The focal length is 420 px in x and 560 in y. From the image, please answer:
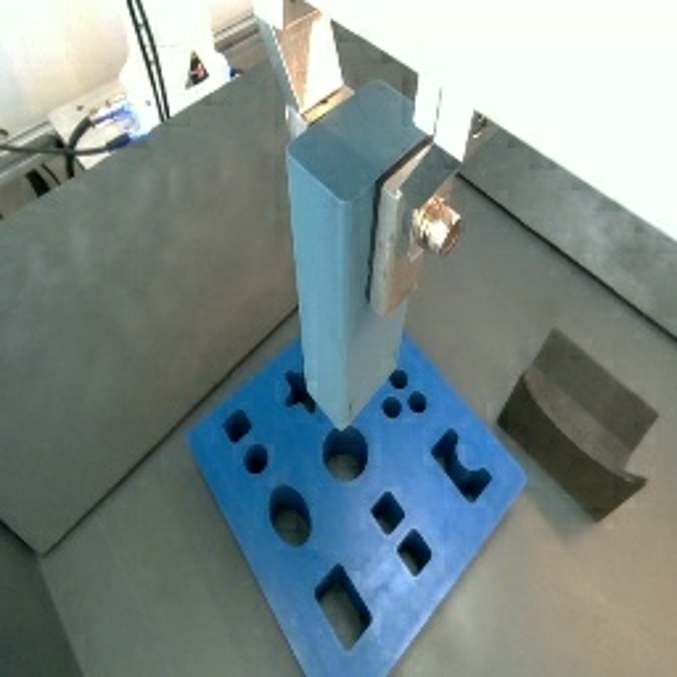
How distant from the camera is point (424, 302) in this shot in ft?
1.75

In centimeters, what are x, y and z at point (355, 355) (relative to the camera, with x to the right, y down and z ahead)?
(1.0, 0.4, 16.6)

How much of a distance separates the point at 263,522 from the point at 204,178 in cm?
27.4

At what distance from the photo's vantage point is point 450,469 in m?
0.41

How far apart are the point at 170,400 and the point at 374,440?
0.22 meters

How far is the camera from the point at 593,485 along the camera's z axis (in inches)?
15.26

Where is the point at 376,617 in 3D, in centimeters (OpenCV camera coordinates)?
(3.6, 16.3, 32.4)

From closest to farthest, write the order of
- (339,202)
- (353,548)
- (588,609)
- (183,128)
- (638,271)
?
1. (339,202)
2. (353,548)
3. (588,609)
4. (183,128)
5. (638,271)

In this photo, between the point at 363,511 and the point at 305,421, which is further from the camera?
the point at 305,421

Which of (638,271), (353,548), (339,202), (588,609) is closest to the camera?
(339,202)

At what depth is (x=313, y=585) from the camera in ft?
1.10

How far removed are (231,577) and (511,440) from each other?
0.31m

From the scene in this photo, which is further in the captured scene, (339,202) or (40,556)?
(40,556)

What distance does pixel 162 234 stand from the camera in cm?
42.3

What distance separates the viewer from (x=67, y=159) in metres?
0.64

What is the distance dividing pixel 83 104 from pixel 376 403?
67.1 cm

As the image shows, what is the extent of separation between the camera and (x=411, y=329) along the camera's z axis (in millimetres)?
513

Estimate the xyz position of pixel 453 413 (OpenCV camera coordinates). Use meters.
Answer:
(0.120, 0.053, 0.405)

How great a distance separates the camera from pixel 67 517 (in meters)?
0.39

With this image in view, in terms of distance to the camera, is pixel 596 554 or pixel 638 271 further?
pixel 638 271

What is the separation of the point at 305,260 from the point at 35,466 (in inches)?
14.14

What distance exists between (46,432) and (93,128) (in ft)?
1.38

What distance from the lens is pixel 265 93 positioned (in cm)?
47.2
